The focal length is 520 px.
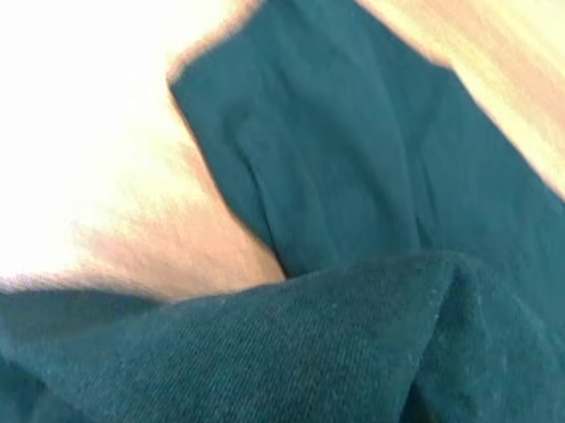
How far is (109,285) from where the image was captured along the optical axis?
0.972 feet

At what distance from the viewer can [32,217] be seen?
0.960ft

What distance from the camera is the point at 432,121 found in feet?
1.424

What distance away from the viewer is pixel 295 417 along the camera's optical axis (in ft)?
0.257

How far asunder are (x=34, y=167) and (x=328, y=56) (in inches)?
8.21

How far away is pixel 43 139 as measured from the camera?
306 millimetres

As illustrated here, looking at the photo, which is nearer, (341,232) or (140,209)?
(140,209)

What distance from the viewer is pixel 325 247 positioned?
34.4 cm

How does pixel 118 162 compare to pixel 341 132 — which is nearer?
pixel 118 162

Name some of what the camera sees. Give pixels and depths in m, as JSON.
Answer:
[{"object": "desk", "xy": [99, 185], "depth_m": 0.312}]

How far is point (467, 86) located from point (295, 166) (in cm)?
23.8

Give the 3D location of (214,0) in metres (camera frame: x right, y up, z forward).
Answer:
(-0.048, 0.152, 0.382)

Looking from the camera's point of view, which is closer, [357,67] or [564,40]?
[357,67]

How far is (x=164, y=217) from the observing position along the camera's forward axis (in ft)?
1.059

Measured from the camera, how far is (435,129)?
43.4 centimetres

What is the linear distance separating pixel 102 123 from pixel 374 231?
18.6cm

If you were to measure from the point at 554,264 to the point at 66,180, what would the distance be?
16.24 inches

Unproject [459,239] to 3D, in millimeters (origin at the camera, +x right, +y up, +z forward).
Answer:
(146, -23, 412)
